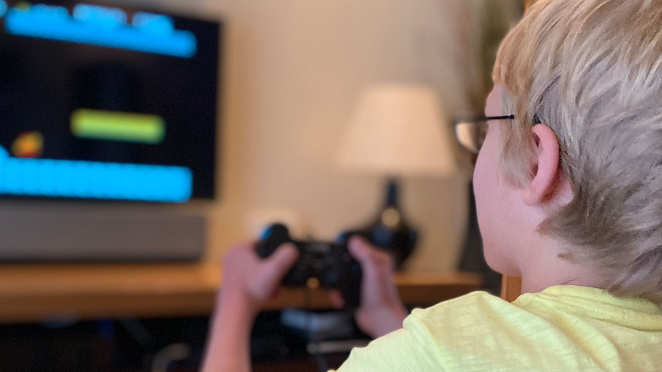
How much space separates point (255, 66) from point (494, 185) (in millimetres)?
1471

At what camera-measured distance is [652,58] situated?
0.38 m

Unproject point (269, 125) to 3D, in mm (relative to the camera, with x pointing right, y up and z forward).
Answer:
(-178, 176, 1922)

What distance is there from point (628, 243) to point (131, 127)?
138cm

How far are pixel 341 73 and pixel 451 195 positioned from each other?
1.82 ft

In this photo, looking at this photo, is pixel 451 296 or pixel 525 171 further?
pixel 451 296

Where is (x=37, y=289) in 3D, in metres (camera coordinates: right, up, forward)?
(-0.57, -0.20, 1.25)

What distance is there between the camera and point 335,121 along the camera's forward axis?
2019mm

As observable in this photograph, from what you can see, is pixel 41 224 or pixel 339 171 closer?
pixel 41 224

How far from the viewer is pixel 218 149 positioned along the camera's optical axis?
5.82ft

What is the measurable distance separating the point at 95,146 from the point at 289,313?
62 cm

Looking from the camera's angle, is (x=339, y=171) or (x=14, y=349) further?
(x=339, y=171)

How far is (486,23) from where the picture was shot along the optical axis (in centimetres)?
204

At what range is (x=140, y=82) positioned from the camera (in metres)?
1.63

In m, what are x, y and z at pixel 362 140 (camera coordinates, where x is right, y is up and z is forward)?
(0.08, 0.12, 1.82)

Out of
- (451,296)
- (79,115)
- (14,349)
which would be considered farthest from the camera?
(79,115)

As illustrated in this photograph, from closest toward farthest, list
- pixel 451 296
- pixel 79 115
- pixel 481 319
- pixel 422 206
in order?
pixel 481 319
pixel 451 296
pixel 79 115
pixel 422 206

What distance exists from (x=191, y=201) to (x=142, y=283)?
387mm

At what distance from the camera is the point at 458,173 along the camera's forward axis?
2.06 meters

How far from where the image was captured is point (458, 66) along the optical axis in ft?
7.12

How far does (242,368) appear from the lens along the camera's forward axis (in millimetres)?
620

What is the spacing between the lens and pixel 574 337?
1.34 feet

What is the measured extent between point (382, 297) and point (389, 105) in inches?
44.7
